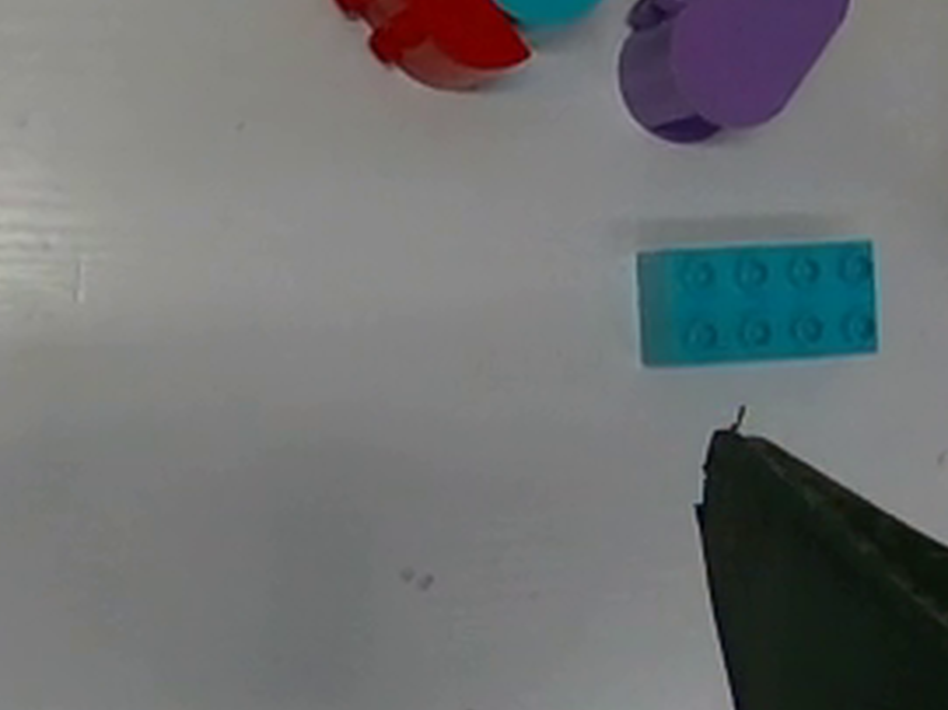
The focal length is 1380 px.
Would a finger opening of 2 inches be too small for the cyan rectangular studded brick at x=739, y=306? Nope.
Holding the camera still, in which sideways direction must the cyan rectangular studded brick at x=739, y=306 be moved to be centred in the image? Left.
